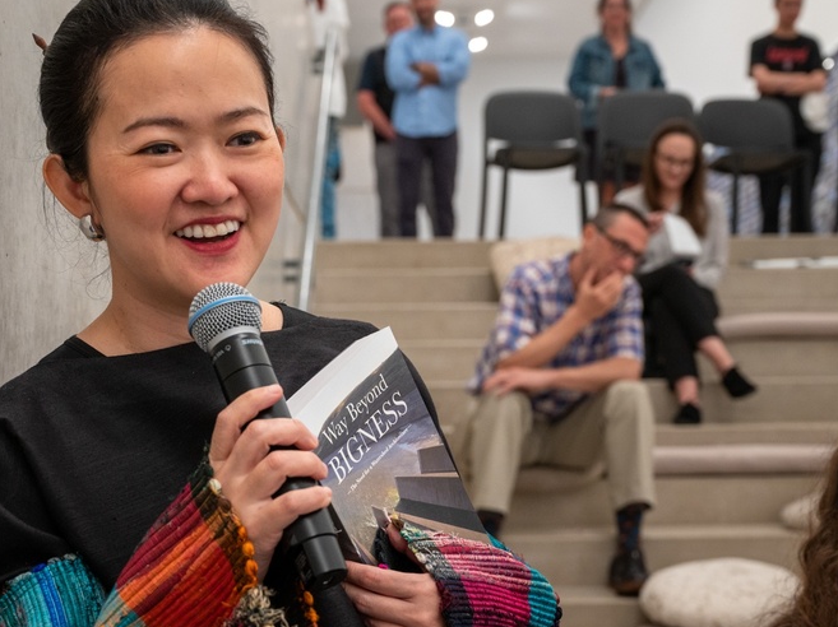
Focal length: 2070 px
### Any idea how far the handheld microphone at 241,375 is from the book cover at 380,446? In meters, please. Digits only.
0.13

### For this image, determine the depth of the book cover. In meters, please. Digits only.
1.54

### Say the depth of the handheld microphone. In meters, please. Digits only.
1.49

